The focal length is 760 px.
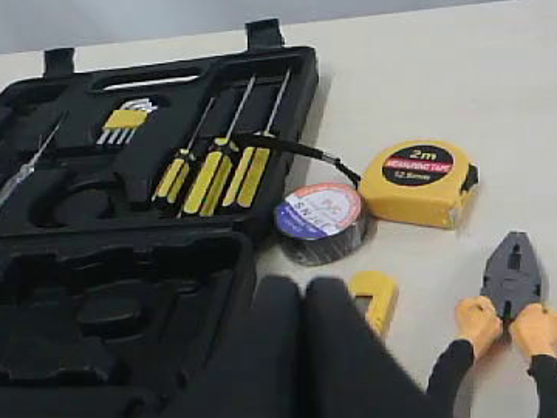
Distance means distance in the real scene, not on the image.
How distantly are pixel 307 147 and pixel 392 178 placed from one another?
0.227ft

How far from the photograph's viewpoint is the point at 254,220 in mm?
435

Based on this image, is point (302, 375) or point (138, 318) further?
point (138, 318)

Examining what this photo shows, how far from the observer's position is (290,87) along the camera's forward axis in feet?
1.792

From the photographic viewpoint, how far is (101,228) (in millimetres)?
446

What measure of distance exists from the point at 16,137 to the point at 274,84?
205mm

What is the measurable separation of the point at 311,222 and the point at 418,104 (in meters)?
0.151

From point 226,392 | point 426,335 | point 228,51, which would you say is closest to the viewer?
point 226,392

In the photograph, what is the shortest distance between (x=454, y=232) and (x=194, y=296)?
145 millimetres

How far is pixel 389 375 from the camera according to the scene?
0.088 metres

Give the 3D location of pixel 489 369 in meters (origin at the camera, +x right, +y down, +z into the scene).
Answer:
(0.093, 0.070, 0.346)

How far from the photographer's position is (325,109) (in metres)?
0.551

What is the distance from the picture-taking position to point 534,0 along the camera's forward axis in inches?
23.94

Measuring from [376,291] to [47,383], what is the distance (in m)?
0.163

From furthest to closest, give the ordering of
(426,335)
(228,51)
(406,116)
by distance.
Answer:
(228,51) → (406,116) → (426,335)

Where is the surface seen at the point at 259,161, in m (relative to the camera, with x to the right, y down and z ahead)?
(-0.012, -0.030, 0.482)

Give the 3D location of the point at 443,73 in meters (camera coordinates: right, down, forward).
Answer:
(0.121, -0.099, 0.552)

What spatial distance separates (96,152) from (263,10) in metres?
0.497

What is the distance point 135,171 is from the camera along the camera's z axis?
499 mm

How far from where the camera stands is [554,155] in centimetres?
45.2

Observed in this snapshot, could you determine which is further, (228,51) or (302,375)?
(228,51)

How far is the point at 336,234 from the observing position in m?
0.416
